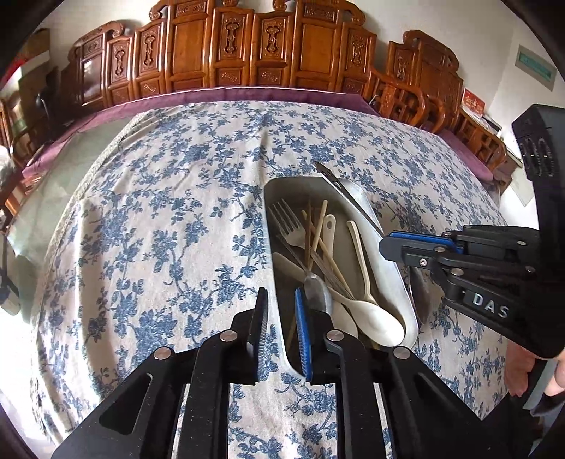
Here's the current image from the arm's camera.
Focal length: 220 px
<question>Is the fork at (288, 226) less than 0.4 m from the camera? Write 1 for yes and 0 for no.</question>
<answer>1</answer>
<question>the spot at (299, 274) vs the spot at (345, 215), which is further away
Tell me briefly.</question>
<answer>The spot at (345, 215), it's more distant.</answer>
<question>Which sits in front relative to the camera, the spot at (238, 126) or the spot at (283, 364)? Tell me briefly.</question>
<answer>The spot at (283, 364), I think.</answer>
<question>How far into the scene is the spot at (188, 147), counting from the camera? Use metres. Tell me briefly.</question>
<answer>Somewhere near 0.359 m.</answer>
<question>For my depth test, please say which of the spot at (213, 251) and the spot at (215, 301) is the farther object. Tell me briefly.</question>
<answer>The more distant is the spot at (213, 251).</answer>
